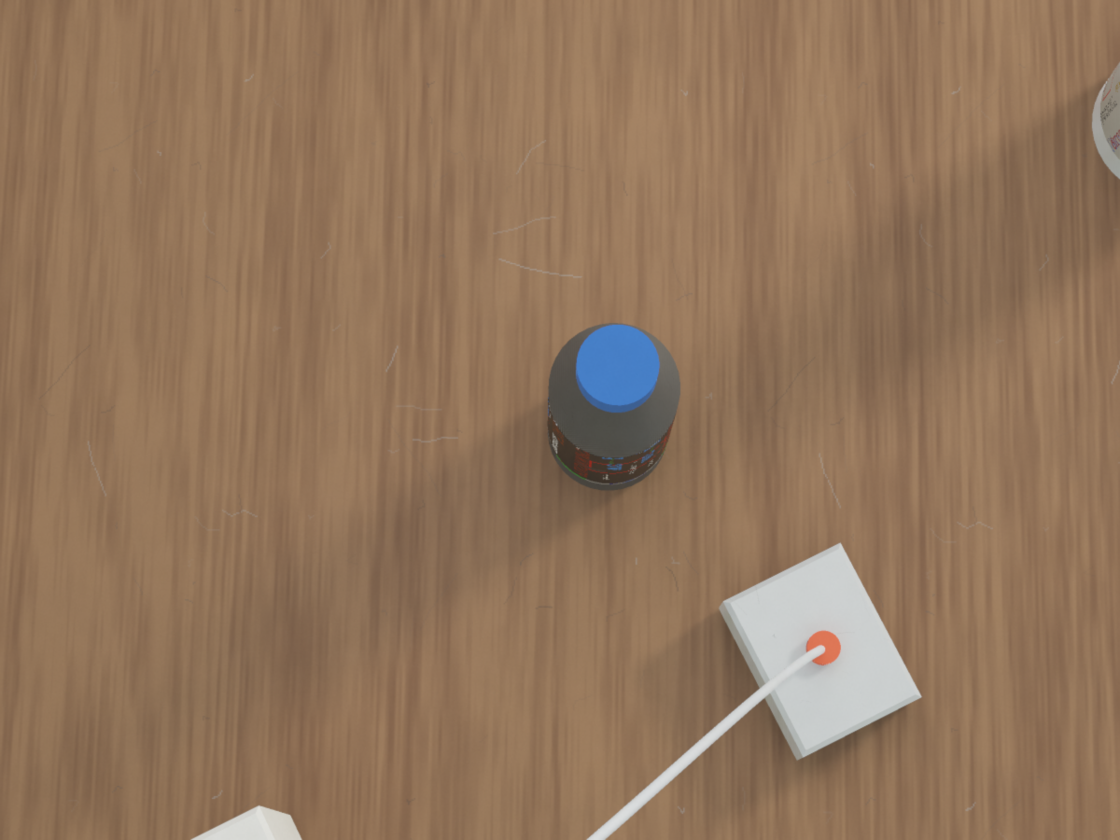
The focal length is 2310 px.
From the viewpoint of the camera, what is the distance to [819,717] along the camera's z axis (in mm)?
909

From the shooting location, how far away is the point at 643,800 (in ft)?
2.269

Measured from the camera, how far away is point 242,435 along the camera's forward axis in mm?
956

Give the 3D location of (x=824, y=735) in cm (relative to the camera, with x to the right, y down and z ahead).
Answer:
(10.4, 12.4, 90.8)

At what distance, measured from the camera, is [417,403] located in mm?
960

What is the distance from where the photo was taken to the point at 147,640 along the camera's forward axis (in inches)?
36.97

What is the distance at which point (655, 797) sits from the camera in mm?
928

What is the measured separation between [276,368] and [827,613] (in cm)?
24.8

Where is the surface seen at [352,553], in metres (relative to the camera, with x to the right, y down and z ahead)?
(-0.085, 0.054, 0.947)

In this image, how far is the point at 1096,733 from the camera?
0.935 meters

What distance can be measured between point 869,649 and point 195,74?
14.68 inches

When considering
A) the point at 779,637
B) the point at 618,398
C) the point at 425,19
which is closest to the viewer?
the point at 618,398

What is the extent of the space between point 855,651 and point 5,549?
1.139 feet

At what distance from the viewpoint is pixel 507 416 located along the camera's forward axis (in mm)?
959

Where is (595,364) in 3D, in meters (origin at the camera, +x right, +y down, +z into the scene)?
(0.013, -0.020, 0.837)

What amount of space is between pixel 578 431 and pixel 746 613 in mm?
111

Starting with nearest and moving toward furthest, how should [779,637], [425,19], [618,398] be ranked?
1. [618,398]
2. [779,637]
3. [425,19]

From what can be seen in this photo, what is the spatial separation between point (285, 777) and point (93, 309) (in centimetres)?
21.1

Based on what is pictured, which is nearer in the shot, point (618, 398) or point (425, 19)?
point (618, 398)

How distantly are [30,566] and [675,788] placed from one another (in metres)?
0.277

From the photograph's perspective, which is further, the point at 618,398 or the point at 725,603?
the point at 725,603

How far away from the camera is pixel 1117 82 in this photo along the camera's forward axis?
943 mm

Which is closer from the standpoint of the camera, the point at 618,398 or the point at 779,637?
the point at 618,398
